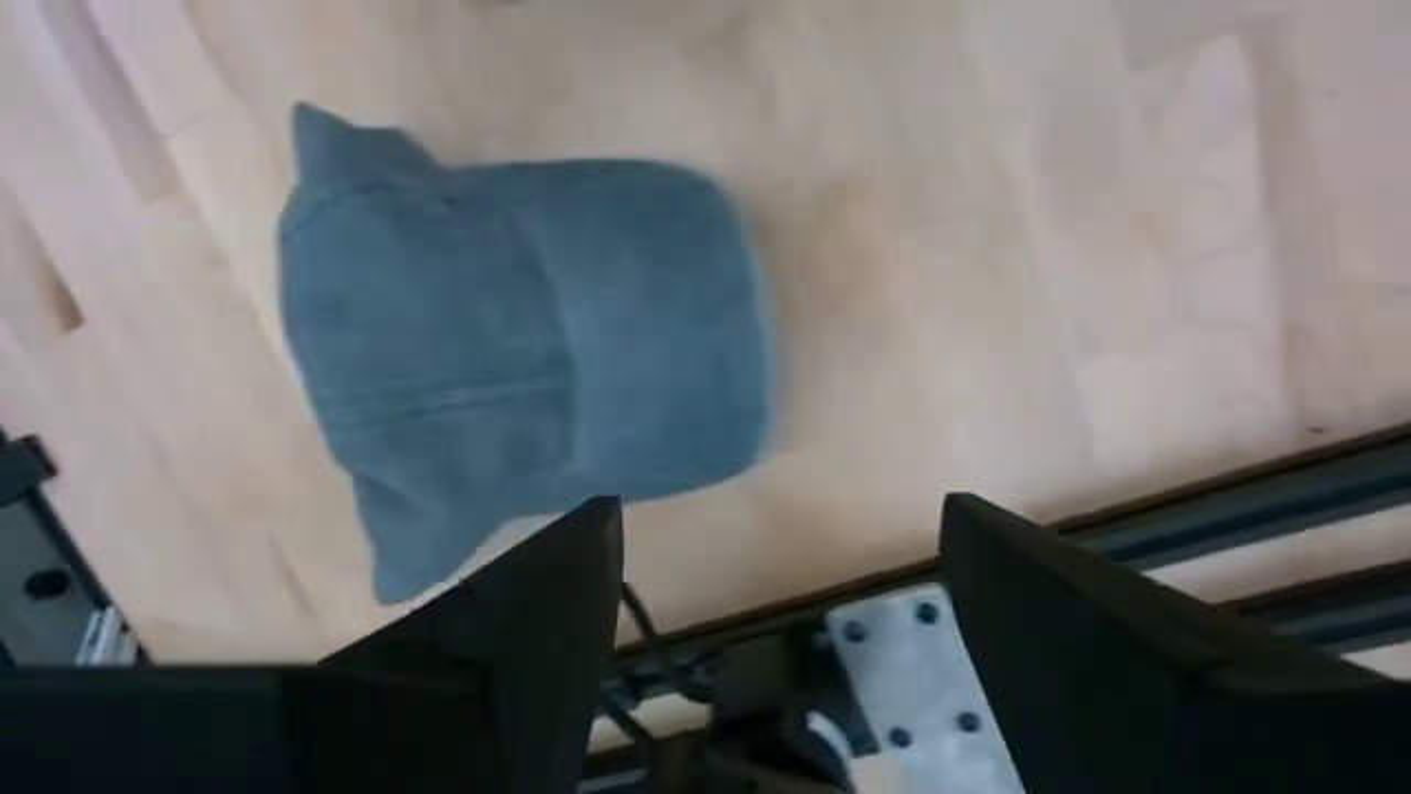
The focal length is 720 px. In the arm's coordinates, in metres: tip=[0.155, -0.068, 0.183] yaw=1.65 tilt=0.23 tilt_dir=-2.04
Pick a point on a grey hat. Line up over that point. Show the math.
Grey hat: at (525, 301)
Going straight down, the gripper lands at: (828, 337)
Gap right in the picture: about -0.110 m
Gap up in the picture: about 0.017 m
Picture right, in the arm's axes = (cos(yaw), sin(yaw)) = (cos(1.65), sin(1.65)) = (-0.079, 0.997)
Picture up, in the arm's axes = (-sin(yaw), cos(yaw)) = (-0.997, -0.079)
Move = gap right * picture right + gap up * picture up = -0.110 * (-0.079, 0.997) + 0.017 * (-0.997, -0.079) = (-0.008, -0.111) m
New position = tip + move = (0.155, -0.068) + (-0.008, -0.111) = (0.147, -0.179) m
Length of the move = sqrt((-0.008)^2 + (-0.111)^2) = 0.111 m
Lined up before moving (within 0.02 m)? 0.111 >= 0.02, so no
